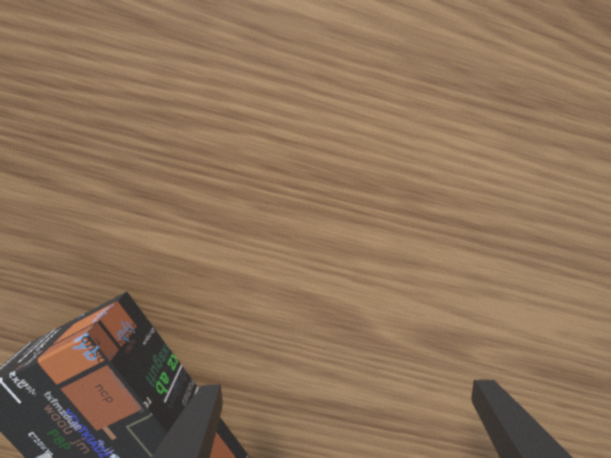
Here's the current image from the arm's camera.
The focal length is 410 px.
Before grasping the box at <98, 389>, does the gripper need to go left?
Yes.
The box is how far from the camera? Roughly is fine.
12 cm.
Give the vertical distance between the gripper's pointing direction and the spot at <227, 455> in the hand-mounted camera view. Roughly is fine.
Down: 4 cm.
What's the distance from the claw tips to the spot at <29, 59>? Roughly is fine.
14 cm.
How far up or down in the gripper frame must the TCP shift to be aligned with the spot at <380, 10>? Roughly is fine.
Up: 11 cm.
